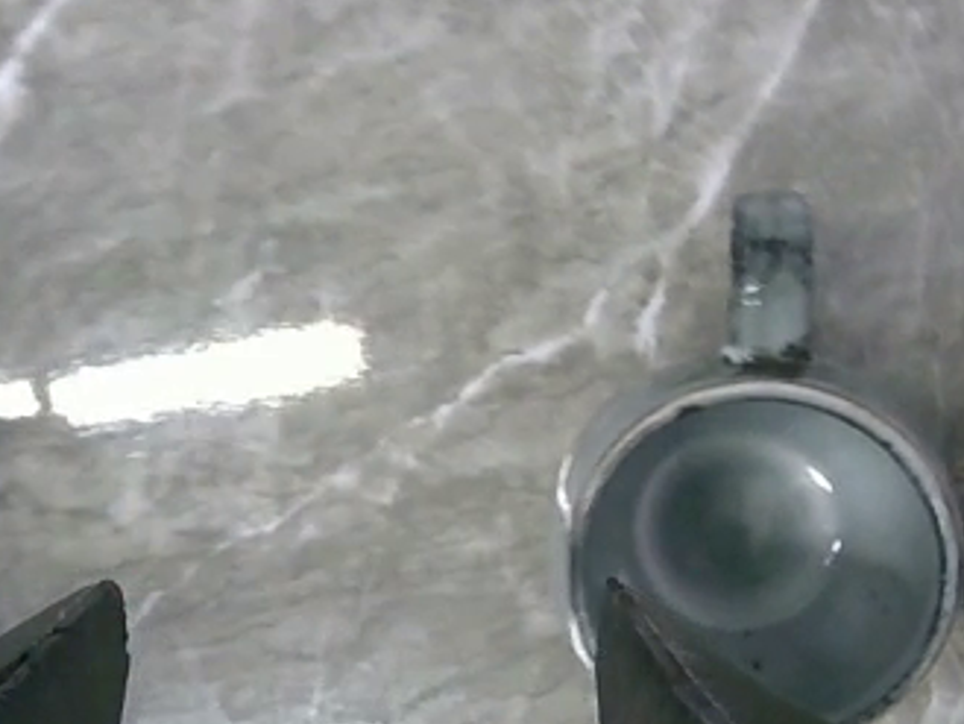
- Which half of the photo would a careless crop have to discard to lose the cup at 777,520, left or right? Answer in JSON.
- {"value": "right"}
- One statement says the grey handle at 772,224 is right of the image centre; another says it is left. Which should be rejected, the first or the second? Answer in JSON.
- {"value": "the second"}
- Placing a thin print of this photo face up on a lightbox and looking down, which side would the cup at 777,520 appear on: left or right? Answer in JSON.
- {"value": "right"}
